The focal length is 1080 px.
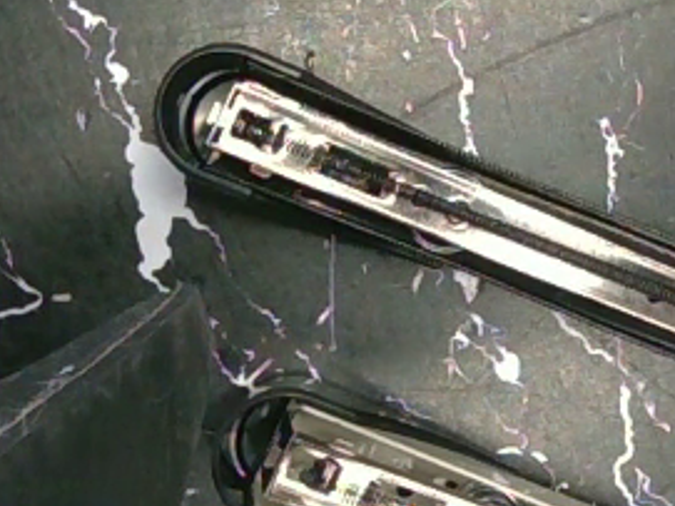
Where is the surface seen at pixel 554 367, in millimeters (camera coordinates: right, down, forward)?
(50, 26, 244)

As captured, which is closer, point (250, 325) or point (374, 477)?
point (374, 477)

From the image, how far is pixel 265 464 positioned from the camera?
0.22 metres

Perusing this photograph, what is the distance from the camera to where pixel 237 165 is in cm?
21.4

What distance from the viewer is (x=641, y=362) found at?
0.806ft

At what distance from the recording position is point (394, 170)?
0.22m

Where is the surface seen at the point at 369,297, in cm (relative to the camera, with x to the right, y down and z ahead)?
(0.8, 1.0, 23.9)

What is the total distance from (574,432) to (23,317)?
0.400ft

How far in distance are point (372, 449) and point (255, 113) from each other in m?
0.07

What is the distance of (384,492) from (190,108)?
0.09m

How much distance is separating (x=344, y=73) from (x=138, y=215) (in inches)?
2.07

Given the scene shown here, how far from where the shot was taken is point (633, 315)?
0.738ft

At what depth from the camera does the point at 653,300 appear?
0.23 meters

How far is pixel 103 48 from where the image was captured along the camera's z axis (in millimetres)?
229

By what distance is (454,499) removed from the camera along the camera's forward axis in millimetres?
221

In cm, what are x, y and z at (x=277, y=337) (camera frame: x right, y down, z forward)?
(-1.2, 1.8, 23.8)

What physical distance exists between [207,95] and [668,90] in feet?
0.34

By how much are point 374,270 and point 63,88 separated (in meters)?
0.07

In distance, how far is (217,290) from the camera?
236 mm

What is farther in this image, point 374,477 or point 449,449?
point 449,449
